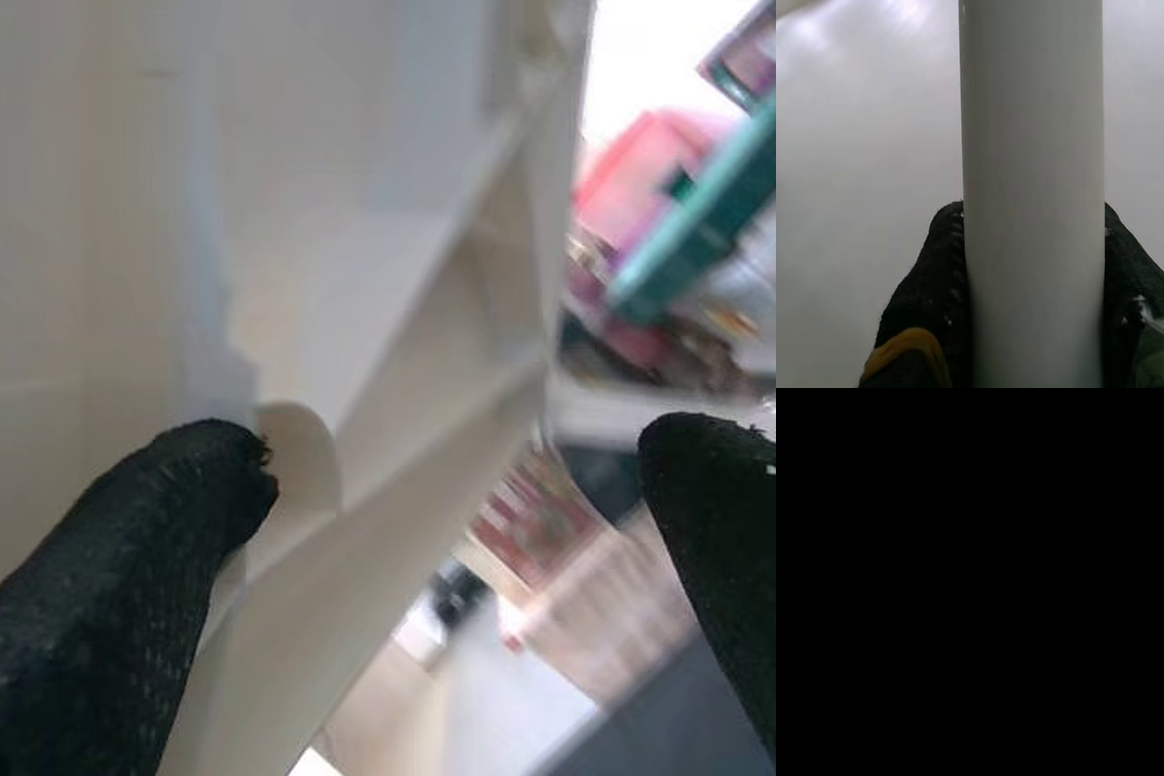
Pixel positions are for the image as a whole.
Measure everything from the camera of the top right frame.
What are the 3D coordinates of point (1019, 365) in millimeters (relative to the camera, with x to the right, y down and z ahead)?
(9, 31, 60)

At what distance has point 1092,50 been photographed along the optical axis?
57 mm

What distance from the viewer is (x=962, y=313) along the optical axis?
6.0 centimetres

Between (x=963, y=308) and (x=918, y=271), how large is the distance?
0.037 ft

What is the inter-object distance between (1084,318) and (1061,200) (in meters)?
0.02

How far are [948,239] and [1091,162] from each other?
0.107ft

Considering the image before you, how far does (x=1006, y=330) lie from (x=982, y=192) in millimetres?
26

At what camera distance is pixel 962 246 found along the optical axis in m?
0.07

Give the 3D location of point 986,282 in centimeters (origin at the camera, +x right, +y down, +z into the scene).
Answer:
(0.3, 1.7, 6.1)

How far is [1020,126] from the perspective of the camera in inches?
2.21

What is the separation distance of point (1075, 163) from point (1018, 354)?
0.04 m

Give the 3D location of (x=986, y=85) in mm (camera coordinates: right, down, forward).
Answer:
(3, -19, 58)

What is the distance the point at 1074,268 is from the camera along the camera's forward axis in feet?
0.19

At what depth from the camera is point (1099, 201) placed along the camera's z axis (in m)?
0.06

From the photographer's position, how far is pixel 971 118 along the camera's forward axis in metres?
0.06

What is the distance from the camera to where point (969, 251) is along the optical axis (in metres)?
0.07

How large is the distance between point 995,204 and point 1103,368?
0.04 meters

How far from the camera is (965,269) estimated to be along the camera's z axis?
6.6 cm
